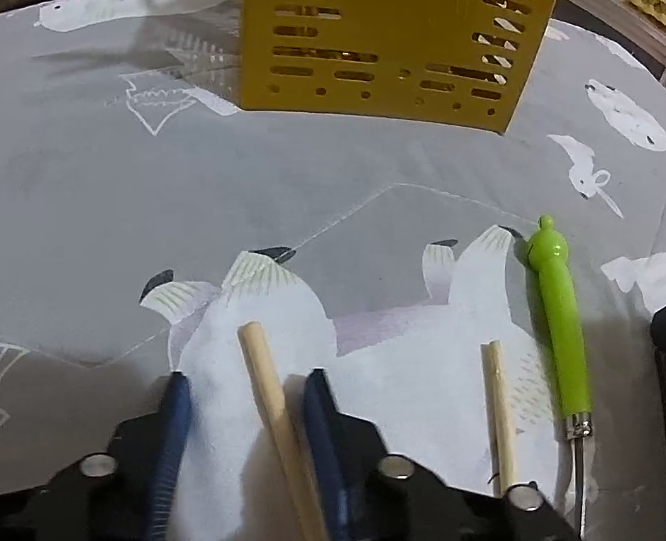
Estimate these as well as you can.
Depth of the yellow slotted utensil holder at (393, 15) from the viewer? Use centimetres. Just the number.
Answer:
17.2
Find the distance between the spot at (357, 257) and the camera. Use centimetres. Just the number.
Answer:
15.7
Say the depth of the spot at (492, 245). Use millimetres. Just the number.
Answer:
172
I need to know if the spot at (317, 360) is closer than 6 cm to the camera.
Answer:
No
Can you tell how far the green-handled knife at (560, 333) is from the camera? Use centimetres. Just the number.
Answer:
14.3
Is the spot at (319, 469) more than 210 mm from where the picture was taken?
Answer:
No
